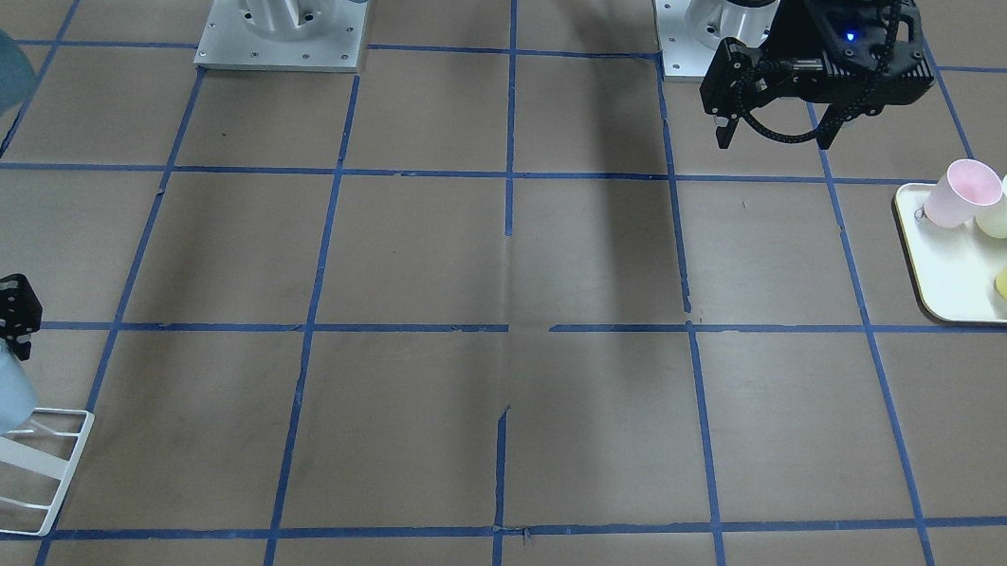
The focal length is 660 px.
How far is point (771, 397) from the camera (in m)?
0.825
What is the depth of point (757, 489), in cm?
76.9
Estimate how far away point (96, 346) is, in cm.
81.4
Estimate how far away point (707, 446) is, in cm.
79.1
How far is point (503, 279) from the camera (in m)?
0.887
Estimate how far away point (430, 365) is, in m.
0.827
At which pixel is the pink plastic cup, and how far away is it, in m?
(965, 186), 0.942 m
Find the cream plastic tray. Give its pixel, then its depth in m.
(954, 268), 0.924 m
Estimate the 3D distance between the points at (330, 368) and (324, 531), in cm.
18.6
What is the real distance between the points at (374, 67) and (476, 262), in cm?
38.7
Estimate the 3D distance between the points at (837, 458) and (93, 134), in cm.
111.8
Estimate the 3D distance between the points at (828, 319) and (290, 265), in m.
0.717
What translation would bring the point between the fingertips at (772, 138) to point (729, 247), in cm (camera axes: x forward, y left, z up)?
33.6, -4.8, -10.8
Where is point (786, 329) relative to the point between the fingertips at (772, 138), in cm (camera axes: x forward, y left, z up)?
27.3, -10.6, -21.3
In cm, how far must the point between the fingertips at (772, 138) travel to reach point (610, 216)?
37.3
